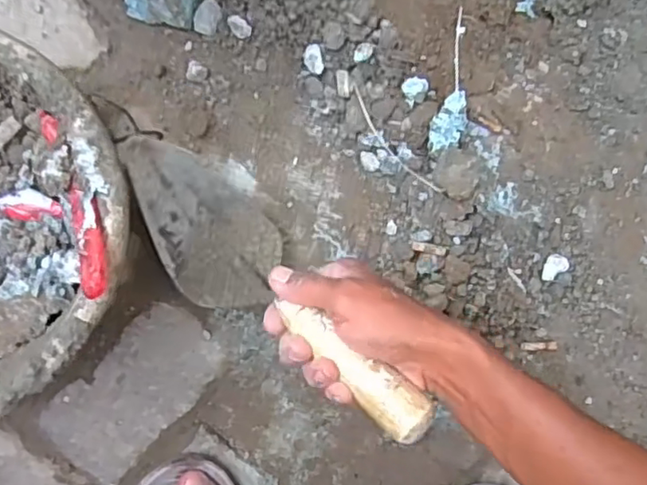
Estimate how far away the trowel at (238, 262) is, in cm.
45.0
